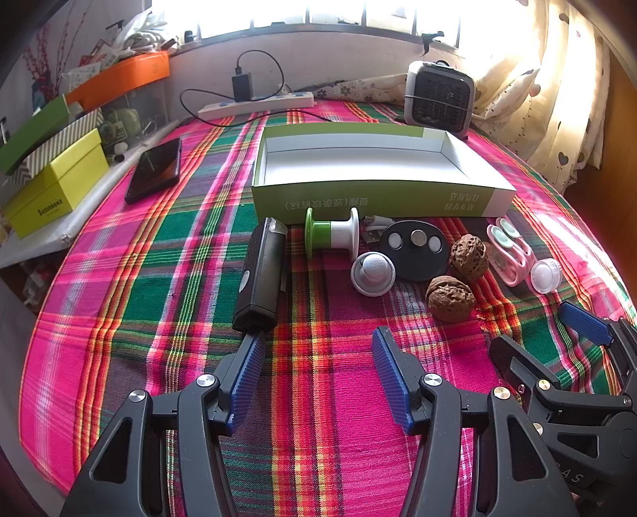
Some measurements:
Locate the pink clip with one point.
[510, 255]
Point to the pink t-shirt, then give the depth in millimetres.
not in view
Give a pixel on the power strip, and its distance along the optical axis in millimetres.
[254, 106], 419 mm
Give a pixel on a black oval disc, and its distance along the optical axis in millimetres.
[414, 248], 145 mm
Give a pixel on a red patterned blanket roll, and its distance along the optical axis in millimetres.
no red patterned blanket roll in this image
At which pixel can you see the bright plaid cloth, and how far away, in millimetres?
[159, 257], 164 mm
